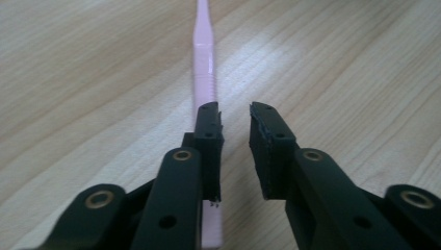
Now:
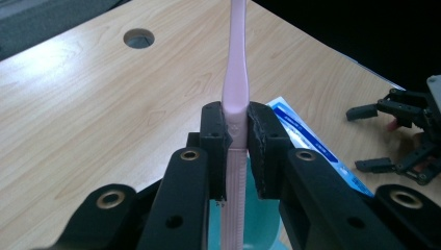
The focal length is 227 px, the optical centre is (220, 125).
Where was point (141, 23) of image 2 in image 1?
out of view
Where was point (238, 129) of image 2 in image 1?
moved
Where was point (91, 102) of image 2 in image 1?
out of view
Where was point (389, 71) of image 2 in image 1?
out of view
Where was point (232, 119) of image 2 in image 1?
moved
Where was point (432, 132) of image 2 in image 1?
out of view
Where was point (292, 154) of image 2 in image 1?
on the gripper
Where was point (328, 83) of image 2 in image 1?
out of view
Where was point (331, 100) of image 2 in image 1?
out of view
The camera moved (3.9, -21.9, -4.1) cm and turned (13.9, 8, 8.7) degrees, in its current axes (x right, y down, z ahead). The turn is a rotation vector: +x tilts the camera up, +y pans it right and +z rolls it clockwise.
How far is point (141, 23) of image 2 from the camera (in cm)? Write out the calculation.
Match in image 1: out of view, so can't triangulate
Depth ~ 38.6 cm
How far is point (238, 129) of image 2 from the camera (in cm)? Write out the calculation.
Match in image 1: it moved, so can't triangulate
Depth ~ 10.1 cm
